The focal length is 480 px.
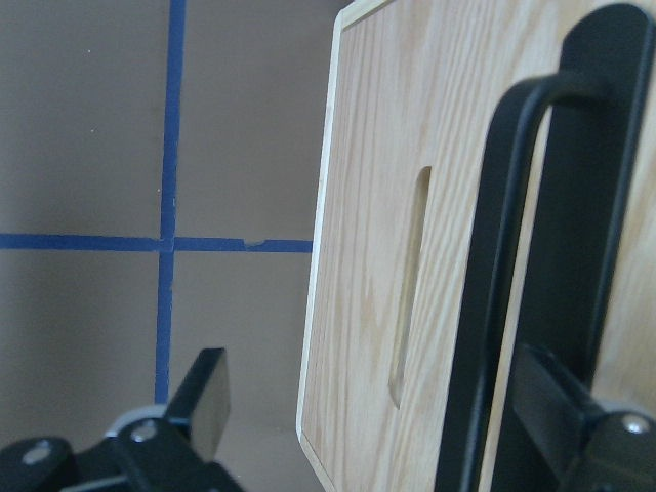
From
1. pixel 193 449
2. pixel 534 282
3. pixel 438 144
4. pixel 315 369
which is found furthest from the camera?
pixel 315 369

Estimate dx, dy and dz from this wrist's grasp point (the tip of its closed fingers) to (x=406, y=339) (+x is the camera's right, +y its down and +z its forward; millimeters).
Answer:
(24, 10, 83)

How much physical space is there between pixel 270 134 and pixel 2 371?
0.242 m

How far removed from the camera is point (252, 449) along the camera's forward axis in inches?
15.56

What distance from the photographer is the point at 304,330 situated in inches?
15.48

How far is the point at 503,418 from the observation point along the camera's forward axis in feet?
0.527

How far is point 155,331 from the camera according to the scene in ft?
1.146

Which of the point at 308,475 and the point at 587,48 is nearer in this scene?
the point at 587,48

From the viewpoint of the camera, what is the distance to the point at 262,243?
0.367m

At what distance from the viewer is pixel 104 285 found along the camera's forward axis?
1.085ft

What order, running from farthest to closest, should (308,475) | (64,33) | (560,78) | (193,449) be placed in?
(308,475) > (64,33) > (560,78) > (193,449)

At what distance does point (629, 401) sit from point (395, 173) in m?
0.159

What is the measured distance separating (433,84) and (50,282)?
0.273 metres

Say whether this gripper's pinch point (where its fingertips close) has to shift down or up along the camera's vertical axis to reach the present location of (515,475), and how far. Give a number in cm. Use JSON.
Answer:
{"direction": "down", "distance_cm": 3.6}

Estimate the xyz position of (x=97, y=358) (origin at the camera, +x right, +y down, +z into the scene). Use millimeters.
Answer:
(-168, 80, 338)

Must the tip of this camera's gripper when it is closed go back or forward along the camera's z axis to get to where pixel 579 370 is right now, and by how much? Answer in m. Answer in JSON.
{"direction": "back", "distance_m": 0.021}

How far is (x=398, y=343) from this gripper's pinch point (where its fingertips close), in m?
0.093

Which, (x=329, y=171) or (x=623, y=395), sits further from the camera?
(x=329, y=171)

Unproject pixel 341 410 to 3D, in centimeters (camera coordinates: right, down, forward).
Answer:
(0.3, 10.8, 31.3)

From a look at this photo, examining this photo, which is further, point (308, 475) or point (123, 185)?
point (308, 475)

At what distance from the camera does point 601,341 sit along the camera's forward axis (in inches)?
5.40

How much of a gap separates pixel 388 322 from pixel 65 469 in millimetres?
185

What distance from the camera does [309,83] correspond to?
0.357m

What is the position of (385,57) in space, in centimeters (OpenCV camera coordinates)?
(2.8, -10.7, 27.5)

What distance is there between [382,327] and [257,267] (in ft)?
0.451

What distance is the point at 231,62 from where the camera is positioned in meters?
0.334

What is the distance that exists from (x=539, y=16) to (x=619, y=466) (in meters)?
0.143
